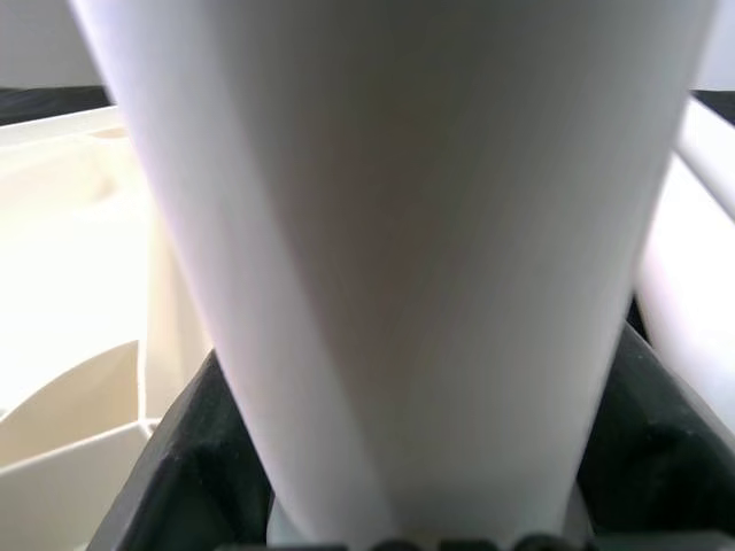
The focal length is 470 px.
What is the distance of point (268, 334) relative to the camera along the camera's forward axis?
6.1 centimetres

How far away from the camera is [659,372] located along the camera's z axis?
0.067 metres

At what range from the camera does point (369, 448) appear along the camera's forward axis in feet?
0.219

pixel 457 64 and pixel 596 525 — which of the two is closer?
pixel 457 64

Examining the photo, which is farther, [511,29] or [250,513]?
[250,513]

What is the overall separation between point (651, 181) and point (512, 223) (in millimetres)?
20

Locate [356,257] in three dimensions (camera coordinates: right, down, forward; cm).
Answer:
(-0.1, -0.1, 5.2)

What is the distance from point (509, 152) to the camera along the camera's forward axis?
47mm

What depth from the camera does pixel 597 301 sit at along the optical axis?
0.061 m

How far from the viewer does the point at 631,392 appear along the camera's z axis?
0.066 m

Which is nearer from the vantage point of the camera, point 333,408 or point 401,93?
point 401,93

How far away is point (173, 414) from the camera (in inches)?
2.63

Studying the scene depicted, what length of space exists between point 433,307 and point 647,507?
4.2 cm

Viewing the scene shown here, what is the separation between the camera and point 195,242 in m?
0.057

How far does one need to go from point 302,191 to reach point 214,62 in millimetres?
15

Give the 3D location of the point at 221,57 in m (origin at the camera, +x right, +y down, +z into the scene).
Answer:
(-0.014, -0.020, 0.043)

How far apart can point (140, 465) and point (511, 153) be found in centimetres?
6.1

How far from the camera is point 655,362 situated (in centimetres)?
6.8

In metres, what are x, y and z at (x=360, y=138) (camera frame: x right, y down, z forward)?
(-0.001, -0.013, 0.046)
